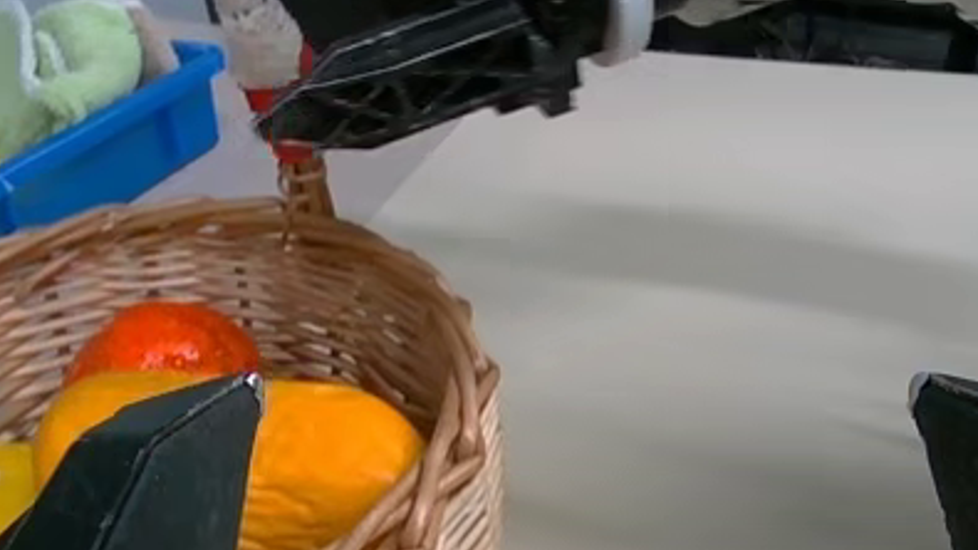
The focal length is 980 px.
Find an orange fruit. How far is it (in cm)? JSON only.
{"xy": [159, 333], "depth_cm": 30.7}
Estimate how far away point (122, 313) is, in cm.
31.5
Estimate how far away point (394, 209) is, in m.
0.544
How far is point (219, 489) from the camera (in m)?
0.090
